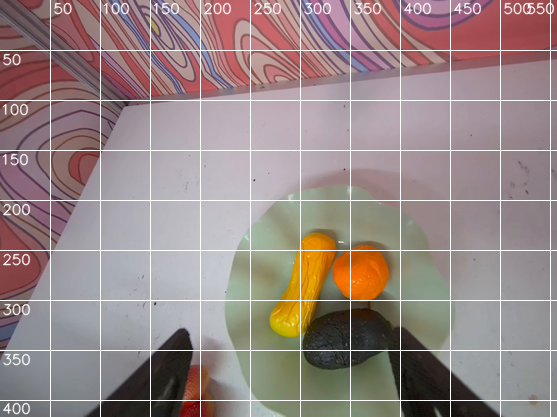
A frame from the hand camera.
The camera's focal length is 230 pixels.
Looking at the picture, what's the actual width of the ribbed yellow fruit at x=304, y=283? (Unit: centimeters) around 3.7 centimetres
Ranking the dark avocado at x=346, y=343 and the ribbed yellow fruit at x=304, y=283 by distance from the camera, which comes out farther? the ribbed yellow fruit
